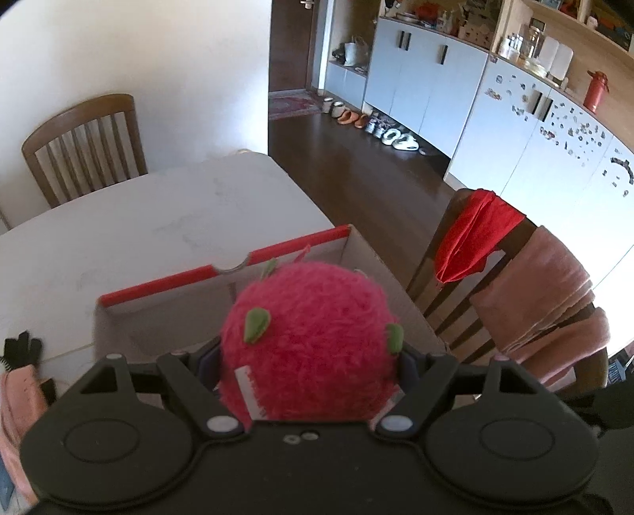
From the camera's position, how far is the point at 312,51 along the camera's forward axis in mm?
2402

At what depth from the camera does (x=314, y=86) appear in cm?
266.4

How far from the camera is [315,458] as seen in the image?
0.165ft

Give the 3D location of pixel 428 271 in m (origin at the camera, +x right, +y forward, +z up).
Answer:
(0.254, 0.617, -0.005)

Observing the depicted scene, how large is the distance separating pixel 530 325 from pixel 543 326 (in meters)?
0.026

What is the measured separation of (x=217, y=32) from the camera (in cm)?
78.5

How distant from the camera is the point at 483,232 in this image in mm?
464

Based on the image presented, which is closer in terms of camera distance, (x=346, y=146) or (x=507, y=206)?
(x=507, y=206)

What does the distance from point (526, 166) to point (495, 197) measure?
1298 mm

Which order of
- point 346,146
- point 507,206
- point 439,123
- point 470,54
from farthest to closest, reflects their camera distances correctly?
1. point 346,146
2. point 439,123
3. point 470,54
4. point 507,206

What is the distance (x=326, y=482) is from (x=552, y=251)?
517mm

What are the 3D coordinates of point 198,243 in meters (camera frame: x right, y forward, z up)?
(-0.147, 0.360, 0.034)

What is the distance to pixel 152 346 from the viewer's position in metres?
0.244

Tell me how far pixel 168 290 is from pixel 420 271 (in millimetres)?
567

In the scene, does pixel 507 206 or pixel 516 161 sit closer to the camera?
pixel 507 206

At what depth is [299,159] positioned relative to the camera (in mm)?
1877

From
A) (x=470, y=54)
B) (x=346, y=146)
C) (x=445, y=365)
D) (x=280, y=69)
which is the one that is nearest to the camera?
(x=445, y=365)

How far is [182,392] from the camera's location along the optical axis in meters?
0.070

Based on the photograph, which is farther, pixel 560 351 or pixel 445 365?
pixel 560 351

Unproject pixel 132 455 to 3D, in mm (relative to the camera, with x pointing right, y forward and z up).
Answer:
(-37, 43, -38)

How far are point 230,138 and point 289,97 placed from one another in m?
1.820

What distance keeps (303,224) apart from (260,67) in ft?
3.237

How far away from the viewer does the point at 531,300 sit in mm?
407
